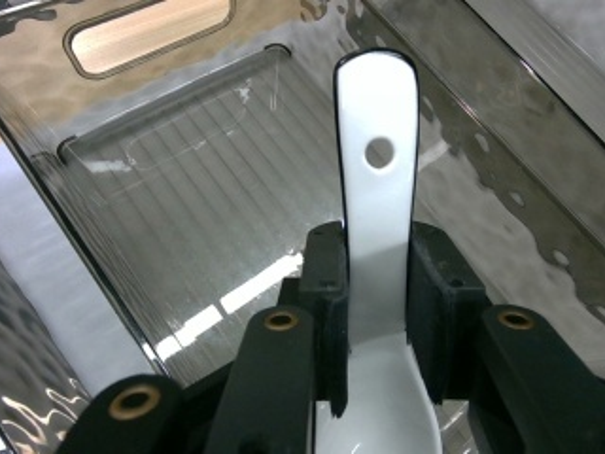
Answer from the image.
Along the viewing axis, the spot at pixel <46, 352> lies beyond the spot at pixel <8, 127> by 25 mm.
The distance from the spot at pixel <46, 352> to the spot at pixel <157, 309> is 45 mm.
The distance from the camera to the spot at pixel <399, 352> is 92 mm.
Measured from the camera, the spot at pixel <276, 188> is 230 mm away.
Relative to the camera, the spot at pixel <384, 169> sits at a depth of 87 mm.
